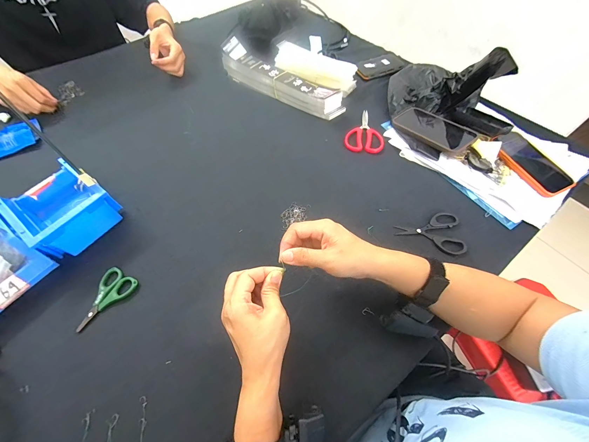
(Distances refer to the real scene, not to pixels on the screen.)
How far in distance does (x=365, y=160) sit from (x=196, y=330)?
444 millimetres

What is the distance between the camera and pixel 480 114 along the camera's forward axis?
1.786ft

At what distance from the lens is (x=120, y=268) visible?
41.7 centimetres

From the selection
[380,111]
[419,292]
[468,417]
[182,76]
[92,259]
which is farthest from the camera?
[182,76]

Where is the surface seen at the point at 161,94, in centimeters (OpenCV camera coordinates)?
(-37.7, -35.7, 70.6)

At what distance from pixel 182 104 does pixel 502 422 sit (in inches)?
31.84

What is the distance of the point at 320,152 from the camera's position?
1.816ft

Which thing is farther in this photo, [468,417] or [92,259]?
[92,259]

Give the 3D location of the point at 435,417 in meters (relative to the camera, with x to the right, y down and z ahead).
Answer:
(0.149, 0.208, 0.264)

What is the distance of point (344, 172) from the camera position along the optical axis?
1.728 ft

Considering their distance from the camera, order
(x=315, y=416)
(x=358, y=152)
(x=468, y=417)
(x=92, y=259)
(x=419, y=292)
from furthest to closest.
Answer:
1. (x=358, y=152)
2. (x=92, y=259)
3. (x=419, y=292)
4. (x=315, y=416)
5. (x=468, y=417)

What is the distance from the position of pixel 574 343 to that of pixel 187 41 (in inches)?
42.93

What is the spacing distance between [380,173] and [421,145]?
0.114 m

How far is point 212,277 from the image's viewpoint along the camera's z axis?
0.433 metres

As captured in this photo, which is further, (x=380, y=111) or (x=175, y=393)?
(x=380, y=111)

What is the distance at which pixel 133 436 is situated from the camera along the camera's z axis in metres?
0.307

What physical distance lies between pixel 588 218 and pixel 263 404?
1883 millimetres

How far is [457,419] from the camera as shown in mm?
234

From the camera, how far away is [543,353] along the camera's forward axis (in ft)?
0.871

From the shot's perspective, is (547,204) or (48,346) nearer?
(48,346)

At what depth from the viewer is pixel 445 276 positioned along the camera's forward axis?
1.008 feet

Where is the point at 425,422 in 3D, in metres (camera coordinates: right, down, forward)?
(0.143, 0.220, 0.273)

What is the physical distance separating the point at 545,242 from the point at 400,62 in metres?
1.223
